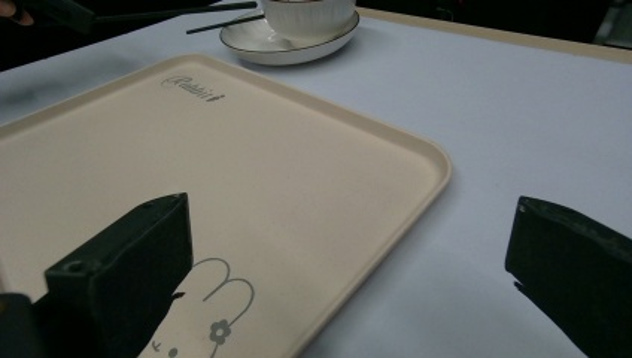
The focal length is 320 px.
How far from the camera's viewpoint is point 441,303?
0.547 feet

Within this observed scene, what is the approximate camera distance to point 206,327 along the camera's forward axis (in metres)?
0.17

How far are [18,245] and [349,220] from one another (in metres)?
0.23

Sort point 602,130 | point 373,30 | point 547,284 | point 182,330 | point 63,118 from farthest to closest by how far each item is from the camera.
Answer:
point 373,30 > point 63,118 > point 602,130 > point 182,330 > point 547,284

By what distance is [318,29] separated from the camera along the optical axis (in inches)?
14.67

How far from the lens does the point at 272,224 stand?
21.5 centimetres

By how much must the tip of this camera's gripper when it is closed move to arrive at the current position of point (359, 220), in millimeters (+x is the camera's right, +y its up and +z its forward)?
(20, -18, 97)

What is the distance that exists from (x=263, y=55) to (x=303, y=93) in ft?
0.29

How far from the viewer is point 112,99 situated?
367 millimetres

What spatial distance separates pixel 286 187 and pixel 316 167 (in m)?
0.03

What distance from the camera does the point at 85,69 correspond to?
1.454 feet

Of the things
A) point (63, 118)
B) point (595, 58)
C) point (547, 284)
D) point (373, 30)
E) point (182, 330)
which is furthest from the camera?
point (373, 30)

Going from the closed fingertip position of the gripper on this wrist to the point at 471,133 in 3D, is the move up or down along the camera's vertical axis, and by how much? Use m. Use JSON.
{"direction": "up", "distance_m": 0.045}

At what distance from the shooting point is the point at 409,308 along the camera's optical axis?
0.17 meters

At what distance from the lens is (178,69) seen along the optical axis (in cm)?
40.2

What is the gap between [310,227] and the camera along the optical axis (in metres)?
0.21

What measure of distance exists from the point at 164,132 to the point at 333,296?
9.04 inches

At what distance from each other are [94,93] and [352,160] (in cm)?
31.5

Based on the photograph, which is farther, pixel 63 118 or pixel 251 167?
pixel 63 118

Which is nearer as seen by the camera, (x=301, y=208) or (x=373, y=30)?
(x=301, y=208)

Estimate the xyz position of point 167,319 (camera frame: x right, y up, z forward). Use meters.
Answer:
(-0.081, -0.077, 0.176)

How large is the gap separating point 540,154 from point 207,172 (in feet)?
0.82

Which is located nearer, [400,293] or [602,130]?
[400,293]

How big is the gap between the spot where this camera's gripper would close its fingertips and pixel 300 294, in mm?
88

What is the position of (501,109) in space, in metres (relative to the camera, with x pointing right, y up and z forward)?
(0.160, 0.060, 0.276)

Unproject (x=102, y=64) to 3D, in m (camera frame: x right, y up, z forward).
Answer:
(-0.297, 0.160, 0.448)

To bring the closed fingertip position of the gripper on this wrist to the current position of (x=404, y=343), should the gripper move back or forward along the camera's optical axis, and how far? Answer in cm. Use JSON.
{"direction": "forward", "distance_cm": 4.3}
